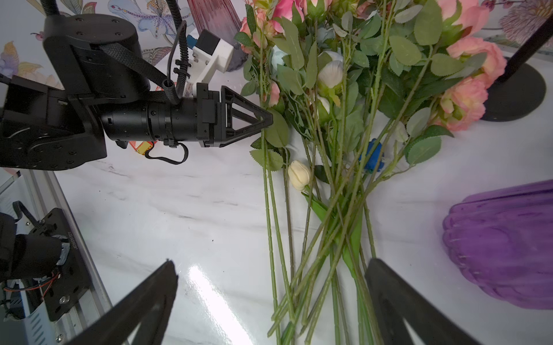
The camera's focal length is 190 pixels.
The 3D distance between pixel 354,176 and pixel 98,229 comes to 47 centimeters.
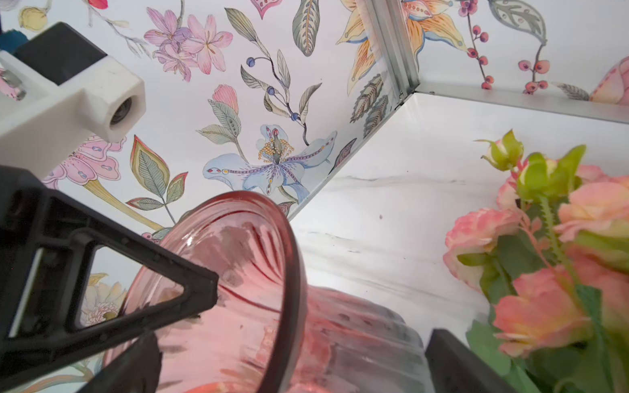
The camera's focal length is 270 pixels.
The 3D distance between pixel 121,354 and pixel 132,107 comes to 12 centimeters.
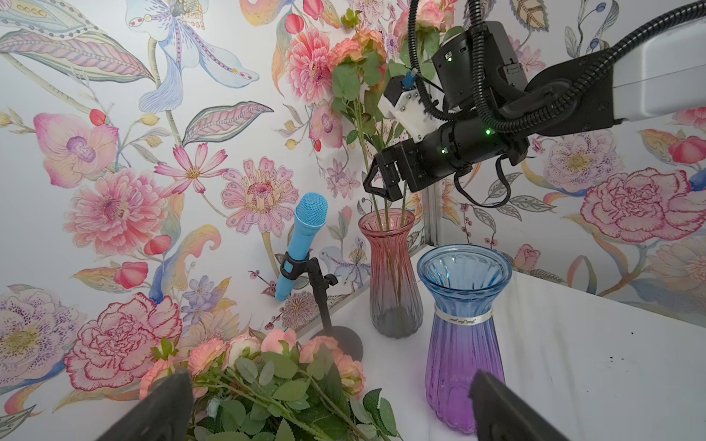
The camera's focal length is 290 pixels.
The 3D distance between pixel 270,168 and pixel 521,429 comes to 52 centimeters.
